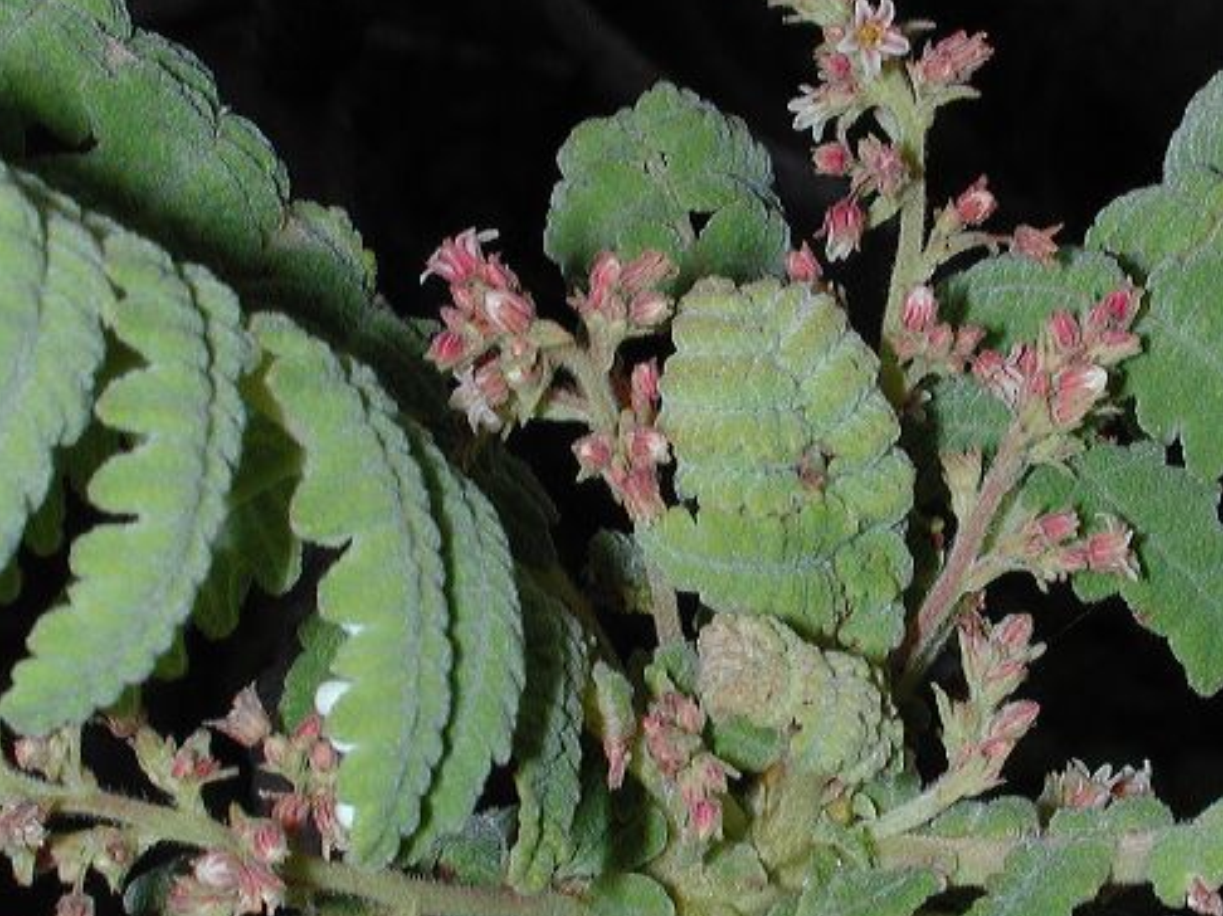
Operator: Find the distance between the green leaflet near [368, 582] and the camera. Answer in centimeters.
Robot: 25.4
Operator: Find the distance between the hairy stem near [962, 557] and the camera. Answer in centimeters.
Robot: 31.8
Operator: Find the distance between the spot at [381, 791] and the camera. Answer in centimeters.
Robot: 25.2
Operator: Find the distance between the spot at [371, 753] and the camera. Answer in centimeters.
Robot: 25.1
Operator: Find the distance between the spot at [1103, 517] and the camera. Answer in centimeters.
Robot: 33.3
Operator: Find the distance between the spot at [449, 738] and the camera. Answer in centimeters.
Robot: 26.2
